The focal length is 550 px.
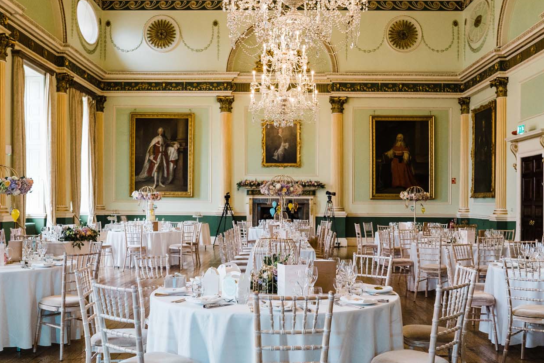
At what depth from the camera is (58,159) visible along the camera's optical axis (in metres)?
13.0

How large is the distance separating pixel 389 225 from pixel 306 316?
12.3 metres

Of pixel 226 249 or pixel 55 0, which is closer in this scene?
pixel 226 249

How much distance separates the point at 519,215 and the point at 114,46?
11.9 metres

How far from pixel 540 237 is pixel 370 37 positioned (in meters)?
7.81

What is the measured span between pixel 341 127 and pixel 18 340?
12268 millimetres

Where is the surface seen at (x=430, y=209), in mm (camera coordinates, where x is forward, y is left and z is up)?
(16126, -4642, -835)

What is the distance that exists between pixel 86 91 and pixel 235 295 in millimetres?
12822

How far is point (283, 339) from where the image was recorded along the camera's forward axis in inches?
126

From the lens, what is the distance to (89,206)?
15.3 meters

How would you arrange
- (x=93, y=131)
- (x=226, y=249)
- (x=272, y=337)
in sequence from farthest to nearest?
(x=93, y=131)
(x=226, y=249)
(x=272, y=337)

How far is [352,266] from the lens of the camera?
412 centimetres

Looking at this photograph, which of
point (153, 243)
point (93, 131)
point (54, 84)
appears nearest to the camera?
point (153, 243)

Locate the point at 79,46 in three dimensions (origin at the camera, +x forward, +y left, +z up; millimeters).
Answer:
(14576, 5031, 3508)

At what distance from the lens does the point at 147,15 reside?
53.6 feet

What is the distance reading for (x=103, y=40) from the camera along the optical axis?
1618 centimetres

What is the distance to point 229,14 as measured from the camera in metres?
8.74

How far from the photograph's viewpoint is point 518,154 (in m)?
12.3

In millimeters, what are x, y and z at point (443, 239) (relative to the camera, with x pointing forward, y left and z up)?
(9227, -2890, -977)

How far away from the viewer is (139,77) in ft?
53.1

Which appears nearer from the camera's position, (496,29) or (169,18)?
(496,29)

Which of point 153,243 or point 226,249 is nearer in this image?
point 226,249

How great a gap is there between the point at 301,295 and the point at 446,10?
14.7m
